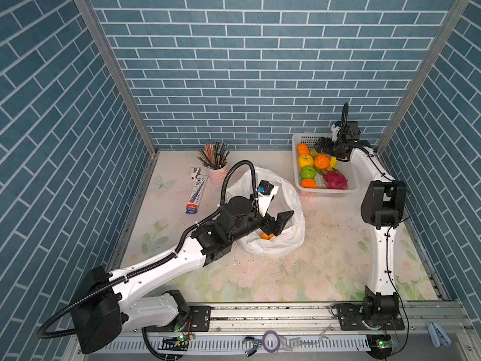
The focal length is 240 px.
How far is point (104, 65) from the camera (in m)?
0.89
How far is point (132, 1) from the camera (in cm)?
76.4
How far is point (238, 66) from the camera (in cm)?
93.1
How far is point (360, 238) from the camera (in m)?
0.93
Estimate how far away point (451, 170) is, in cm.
81.1
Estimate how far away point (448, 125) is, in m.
0.81
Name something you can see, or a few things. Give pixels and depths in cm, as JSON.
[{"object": "pink dragon fruit", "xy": [333, 180], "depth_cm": 102.2}, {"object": "green fruit", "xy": [308, 172], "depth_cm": 106.1}, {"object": "yellow fruit", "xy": [306, 160], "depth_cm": 110.3}, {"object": "coloured pencils bundle", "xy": [210, 155], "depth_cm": 103.0}]
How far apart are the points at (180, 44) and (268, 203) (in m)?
0.67
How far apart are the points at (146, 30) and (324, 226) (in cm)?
98.5
